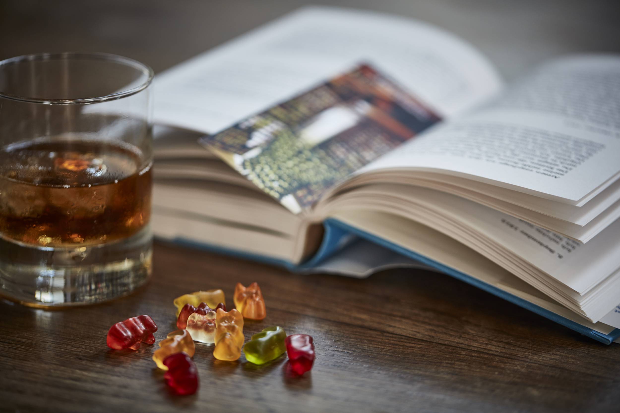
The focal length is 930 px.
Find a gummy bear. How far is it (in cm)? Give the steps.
Location: (200, 298)
Endpoints: (174, 303), (223, 295)
Size in the image = √((223 - 174)² + (303 - 295)²) = 50 px
Physical size ≈ 2.2 cm
Depth = focal length × physical size / size in the image = 930 × 2.2 / 50 = 40.9 cm
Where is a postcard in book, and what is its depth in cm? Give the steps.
Location: (322, 135)
Endpoints: (233, 166), (419, 101)
Size in the image = √((419 - 233)² + (166 - 101)²) = 197 px
Physical size ≈ 10.6 cm
Depth = focal length × physical size / size in the image = 930 × 10.6 / 197 = 50.0 cm
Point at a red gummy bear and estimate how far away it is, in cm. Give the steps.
Location: (131, 333)
Endpoints: (107, 341), (156, 325)
Size in the image = √((156 - 107)² + (341 - 325)²) = 52 px
Physical size ≈ 2.2 cm
Depth = focal length × physical size / size in the image = 930 × 2.2 / 52 = 39.3 cm
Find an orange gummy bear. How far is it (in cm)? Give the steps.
Location: (228, 335)
Endpoints: (227, 360), (229, 311)
Size in the image = √((229 - 227)² + (360 - 311)²) = 49 px
Physical size ≈ 2.1 cm
Depth = focal length × physical size / size in the image = 930 × 2.1 / 49 = 39.9 cm
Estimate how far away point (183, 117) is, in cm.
48.4
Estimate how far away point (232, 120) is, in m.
0.486
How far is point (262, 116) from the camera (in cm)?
49.7
